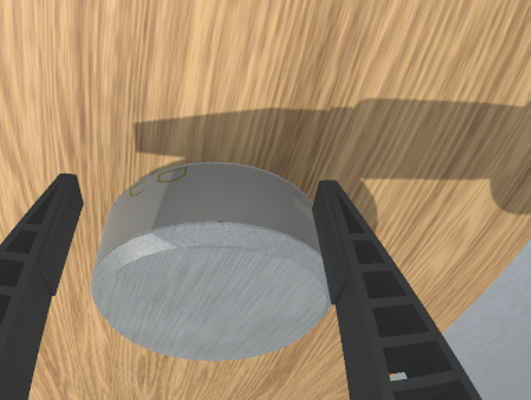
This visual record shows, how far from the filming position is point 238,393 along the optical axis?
0.950 ft

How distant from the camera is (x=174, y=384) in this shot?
27.0 centimetres

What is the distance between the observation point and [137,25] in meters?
0.100

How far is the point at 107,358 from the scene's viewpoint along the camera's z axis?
23.8cm

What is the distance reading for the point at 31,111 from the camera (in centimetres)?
11.4

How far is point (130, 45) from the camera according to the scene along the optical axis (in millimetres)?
103

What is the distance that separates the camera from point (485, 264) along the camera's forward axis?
20.1 centimetres

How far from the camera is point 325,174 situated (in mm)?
143

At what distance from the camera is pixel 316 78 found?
0.117m
